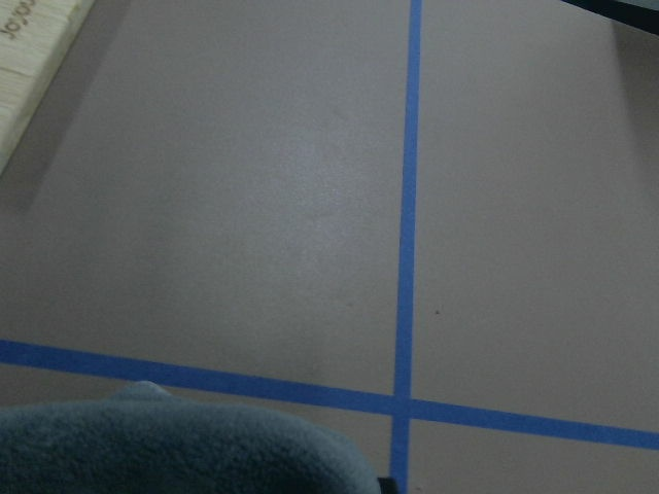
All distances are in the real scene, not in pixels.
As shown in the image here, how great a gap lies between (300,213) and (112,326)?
119 mm

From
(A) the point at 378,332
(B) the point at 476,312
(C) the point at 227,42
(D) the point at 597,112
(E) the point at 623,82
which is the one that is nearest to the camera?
(A) the point at 378,332

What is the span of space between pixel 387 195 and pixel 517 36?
0.742ft

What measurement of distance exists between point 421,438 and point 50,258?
0.21m

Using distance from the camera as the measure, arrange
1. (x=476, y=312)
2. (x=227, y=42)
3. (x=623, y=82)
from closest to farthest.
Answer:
(x=476, y=312)
(x=227, y=42)
(x=623, y=82)

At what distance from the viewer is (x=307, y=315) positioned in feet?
0.85

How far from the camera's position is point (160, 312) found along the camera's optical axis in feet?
0.79

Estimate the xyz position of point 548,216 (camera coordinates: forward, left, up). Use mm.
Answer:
(341, -156, 21)

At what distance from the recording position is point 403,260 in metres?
0.29

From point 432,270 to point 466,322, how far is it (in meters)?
0.04

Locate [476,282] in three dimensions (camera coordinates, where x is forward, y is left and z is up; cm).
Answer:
(30.0, -9.2, -2.3)

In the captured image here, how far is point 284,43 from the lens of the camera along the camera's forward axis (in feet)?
1.11

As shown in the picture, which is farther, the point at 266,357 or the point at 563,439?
the point at 563,439

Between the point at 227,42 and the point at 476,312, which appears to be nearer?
the point at 476,312

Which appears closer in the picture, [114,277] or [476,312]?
[114,277]

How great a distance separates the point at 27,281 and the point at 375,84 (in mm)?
252

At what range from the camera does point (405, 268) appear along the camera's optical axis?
0.952 feet

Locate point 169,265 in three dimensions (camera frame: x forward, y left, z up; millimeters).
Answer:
(251, 85, -10)

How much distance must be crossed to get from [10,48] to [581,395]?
1.257 feet

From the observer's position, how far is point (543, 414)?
276mm

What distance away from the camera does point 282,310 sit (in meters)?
0.26

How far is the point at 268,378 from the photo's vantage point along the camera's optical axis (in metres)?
0.24

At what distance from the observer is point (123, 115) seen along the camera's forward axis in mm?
278
